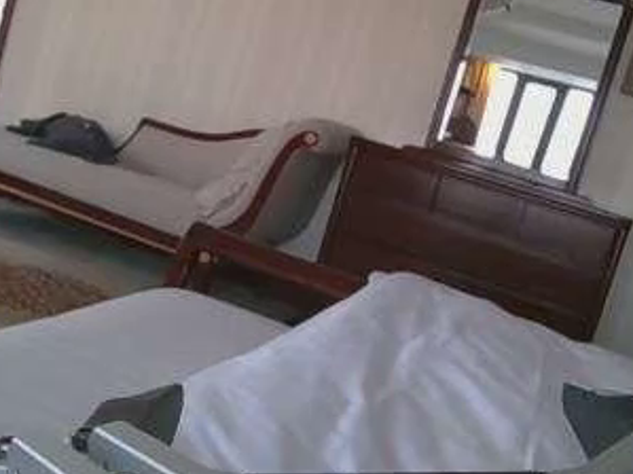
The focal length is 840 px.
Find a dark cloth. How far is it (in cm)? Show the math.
Position in the image: (68, 134)
Endpoints: (23, 120), (116, 148)
Size in the image = sqrt((116 - 23)^2 + (148 - 120)^2) = 97 px
Physical size: about 47.6 cm
Depth = focal length * physical size / size in the image = 840 * 47.6 / 97 = 412.2 cm
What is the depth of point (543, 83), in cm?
359.3
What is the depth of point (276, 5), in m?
3.918
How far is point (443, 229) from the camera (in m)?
3.299
